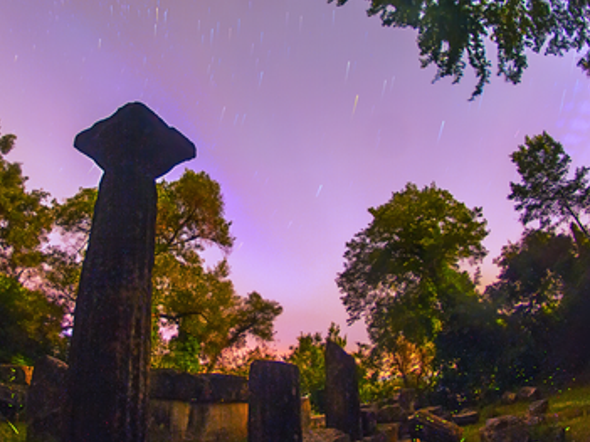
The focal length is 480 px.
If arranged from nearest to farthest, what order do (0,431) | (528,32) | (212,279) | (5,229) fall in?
(0,431) < (528,32) < (5,229) < (212,279)

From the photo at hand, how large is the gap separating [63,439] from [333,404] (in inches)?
269

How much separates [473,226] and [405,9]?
830 inches

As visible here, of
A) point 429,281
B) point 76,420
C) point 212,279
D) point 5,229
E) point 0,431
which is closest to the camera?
point 76,420

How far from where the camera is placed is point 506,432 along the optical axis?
6835 millimetres

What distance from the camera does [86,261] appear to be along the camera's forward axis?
4.01m

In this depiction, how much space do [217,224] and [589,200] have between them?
57.4 feet

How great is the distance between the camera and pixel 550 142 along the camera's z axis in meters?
26.9

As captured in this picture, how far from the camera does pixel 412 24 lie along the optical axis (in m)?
10.3

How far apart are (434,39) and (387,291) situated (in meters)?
20.8

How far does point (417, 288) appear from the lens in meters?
28.1

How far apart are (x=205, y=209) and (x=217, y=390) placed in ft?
48.6

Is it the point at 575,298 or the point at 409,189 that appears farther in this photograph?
the point at 409,189

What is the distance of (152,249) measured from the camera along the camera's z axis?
4.17 metres

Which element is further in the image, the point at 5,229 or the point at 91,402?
the point at 5,229

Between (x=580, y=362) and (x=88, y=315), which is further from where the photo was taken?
(x=580, y=362)

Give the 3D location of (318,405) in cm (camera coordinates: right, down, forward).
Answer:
(81, 772, 2086)

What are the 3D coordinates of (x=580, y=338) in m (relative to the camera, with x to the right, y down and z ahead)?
(10.34, 4.28, 19.73)

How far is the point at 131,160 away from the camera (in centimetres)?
422

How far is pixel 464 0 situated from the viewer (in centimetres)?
985

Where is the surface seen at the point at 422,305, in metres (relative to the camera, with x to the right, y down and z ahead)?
(6.68, 4.49, 27.54)

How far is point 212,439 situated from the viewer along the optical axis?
759cm

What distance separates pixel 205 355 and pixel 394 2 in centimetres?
1978
